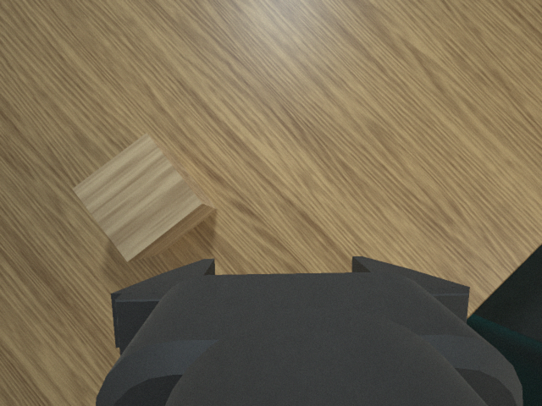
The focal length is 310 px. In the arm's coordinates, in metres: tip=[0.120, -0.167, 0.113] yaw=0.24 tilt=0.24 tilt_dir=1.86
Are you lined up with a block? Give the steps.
Block: at (144, 200)
Going straight down, the gripper lands at: (278, 254)
Gap right in the picture ≈ -0.087 m
Gap up in the picture ≈ 0.041 m
Picture right, in the arm's axes = (cos(yaw), sin(yaw)) = (cos(0.24), sin(0.24)) = (0.971, 0.238)
Picture up, in the arm's axes = (-sin(yaw), cos(yaw)) = (-0.238, 0.971)
Move = gap right × picture right + gap up × picture up = -0.087 × (0.971, 0.238) + 0.041 × (-0.238, 0.971) = (-0.094, 0.019) m
New position = tip + move = (0.120, -0.167) + (-0.094, 0.019) = (0.026, -0.148) m
Length of the move = √((-0.094)² + 0.019²) = 0.096 m
Lined up (within 0.02 m)? 0.096 ≥ 0.02, so no
